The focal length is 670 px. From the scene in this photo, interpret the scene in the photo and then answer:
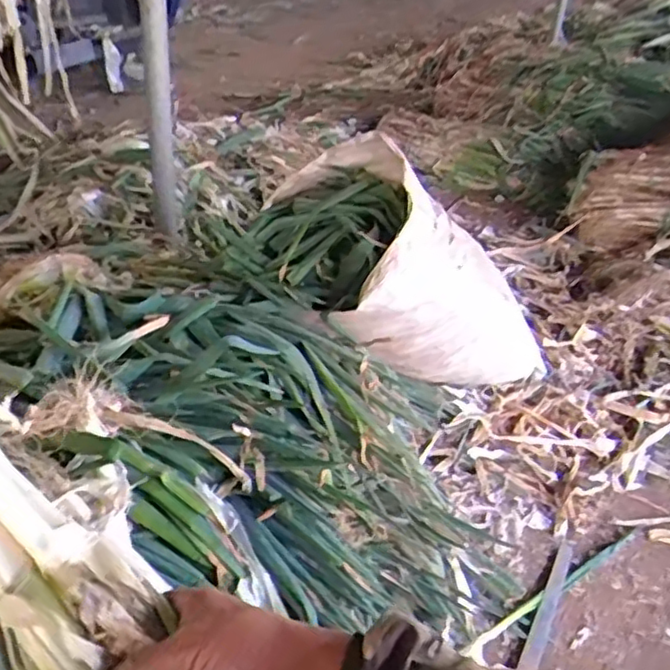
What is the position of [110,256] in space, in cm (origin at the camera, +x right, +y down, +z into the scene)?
(-56.9, -19.9, 170.5)

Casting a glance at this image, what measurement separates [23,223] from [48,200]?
0.351 feet

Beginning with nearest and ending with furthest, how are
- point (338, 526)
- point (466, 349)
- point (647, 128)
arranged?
point (338, 526) < point (466, 349) < point (647, 128)

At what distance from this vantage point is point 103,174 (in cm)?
211.1

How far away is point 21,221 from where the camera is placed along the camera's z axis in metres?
2.078

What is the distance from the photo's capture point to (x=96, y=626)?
50.1 cm

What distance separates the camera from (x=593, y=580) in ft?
4.010

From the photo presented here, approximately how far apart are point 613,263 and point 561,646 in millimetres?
1349

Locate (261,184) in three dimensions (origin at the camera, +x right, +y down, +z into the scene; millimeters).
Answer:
(-258, -529, 2366)

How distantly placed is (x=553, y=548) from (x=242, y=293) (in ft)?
2.510

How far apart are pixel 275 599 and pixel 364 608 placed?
12.9 centimetres

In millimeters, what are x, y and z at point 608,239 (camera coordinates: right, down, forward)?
(895, -313, 2204)

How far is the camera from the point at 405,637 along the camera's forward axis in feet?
1.501

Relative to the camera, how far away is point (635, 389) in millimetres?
1651

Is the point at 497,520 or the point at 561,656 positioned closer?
the point at 561,656

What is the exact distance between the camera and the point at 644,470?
1.475m

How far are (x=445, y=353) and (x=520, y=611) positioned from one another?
0.537 meters

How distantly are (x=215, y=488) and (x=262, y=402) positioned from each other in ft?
0.500

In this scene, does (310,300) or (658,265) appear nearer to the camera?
(310,300)

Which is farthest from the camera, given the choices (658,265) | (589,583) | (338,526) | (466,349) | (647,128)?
(647,128)

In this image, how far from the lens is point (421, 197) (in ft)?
3.972

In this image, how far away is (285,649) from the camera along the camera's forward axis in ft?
1.519

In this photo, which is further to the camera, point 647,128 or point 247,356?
point 647,128
